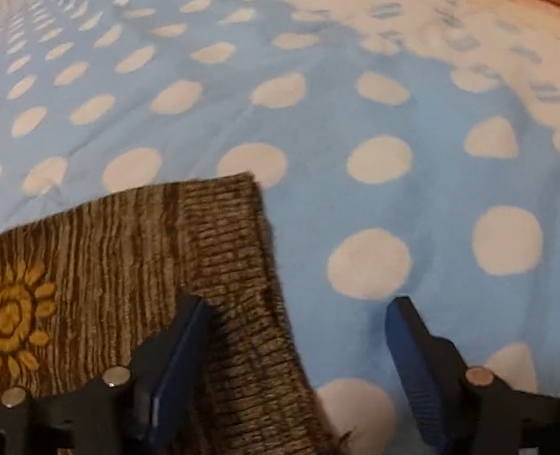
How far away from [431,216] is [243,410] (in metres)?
0.095

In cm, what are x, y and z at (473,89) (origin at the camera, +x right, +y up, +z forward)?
(10.3, 7.3, 16.8)

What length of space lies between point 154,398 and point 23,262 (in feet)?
0.390

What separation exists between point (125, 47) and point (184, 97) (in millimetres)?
113

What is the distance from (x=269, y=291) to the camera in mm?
124

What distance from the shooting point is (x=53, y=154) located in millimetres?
192

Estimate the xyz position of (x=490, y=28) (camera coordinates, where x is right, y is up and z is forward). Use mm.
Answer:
(150, 141, 205)

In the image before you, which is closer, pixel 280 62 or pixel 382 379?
pixel 382 379

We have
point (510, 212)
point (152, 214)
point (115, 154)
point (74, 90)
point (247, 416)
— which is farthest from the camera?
point (74, 90)

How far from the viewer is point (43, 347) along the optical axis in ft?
0.392

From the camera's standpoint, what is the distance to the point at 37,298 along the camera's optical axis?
0.132 metres

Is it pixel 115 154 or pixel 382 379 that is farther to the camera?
pixel 115 154

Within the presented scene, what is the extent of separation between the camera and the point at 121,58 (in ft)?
0.797

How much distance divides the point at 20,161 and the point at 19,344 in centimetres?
13.1

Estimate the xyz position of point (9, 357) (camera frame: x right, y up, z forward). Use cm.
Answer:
(-11.2, -5.5, 11.7)

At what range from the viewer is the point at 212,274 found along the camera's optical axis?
12.9 cm

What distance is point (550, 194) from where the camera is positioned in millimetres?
127

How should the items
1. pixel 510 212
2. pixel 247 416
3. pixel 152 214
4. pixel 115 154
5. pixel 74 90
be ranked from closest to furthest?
pixel 247 416
pixel 510 212
pixel 152 214
pixel 115 154
pixel 74 90

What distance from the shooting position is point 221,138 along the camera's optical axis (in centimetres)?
17.3

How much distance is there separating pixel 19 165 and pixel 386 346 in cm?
23.0

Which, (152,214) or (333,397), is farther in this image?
(152,214)

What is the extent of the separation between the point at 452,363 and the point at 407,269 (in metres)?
0.048

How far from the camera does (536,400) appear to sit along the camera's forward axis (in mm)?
62
